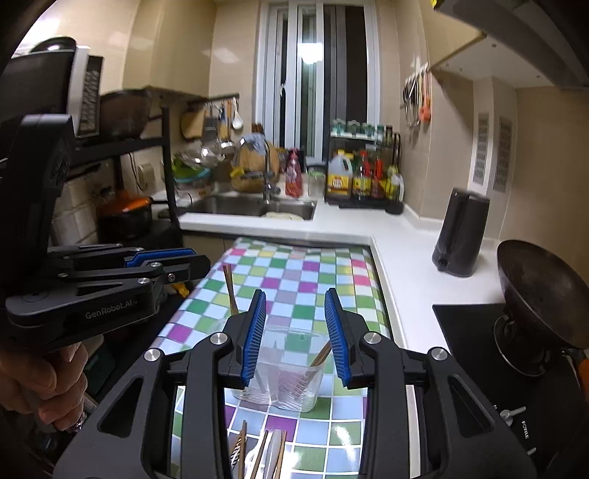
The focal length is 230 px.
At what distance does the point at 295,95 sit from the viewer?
4.078ft

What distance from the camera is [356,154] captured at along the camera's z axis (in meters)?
1.16

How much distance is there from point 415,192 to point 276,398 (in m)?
0.97

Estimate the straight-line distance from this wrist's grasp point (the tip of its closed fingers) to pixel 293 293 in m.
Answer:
0.47

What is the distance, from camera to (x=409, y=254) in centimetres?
67.8

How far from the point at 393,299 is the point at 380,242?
323mm

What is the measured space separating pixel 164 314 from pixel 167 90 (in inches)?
44.51

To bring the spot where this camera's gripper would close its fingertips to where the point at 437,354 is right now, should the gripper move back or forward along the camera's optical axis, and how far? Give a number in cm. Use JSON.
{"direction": "back", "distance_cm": 6.7}

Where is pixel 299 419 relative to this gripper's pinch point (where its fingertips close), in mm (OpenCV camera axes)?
(7, 248, 149)

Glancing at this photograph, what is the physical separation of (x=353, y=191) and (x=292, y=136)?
55.8 cm

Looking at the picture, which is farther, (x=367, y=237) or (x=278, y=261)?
(x=367, y=237)

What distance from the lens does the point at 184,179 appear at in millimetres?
1205

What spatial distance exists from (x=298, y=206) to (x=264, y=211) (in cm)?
18.8

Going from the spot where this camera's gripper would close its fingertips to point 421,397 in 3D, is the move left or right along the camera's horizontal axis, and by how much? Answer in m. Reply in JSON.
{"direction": "right", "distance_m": 0.044}

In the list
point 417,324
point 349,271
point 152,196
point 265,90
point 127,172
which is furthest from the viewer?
point 265,90

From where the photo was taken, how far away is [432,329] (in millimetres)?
378

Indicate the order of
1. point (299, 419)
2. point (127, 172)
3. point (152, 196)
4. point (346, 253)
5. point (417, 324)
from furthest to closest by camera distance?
point (152, 196)
point (127, 172)
point (346, 253)
point (417, 324)
point (299, 419)

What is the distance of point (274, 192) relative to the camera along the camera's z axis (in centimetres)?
124.5

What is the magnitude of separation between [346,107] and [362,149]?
0.34m

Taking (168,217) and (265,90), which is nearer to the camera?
(168,217)

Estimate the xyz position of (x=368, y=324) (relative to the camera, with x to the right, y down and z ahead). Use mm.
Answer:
(168, 187, 467)

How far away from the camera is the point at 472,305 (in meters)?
0.42

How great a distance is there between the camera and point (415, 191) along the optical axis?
2.962 feet

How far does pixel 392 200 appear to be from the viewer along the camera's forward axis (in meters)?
1.06

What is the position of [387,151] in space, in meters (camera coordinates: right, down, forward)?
(0.539, -0.515, 1.148)

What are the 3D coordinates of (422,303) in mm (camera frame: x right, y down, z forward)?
(303, 147, 456)
